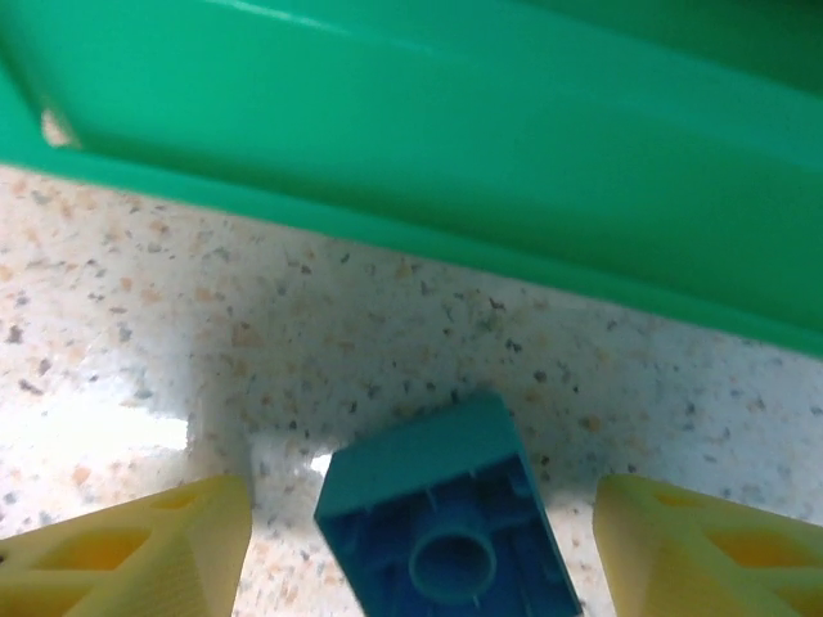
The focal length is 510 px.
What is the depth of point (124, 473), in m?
0.097
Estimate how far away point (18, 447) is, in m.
0.095
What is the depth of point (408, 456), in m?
0.080
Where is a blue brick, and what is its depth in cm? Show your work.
Pixel: (444, 527)
Opposite edges: (343, 571), (537, 501)
Size in the image = sqrt((537 - 343)^2 + (571 - 501)^2) = 206 px
Real size: about 3.1 cm
Distance from the camera = focal length * real size / size in the image = 510 * 3.1 / 206 = 7.7 cm
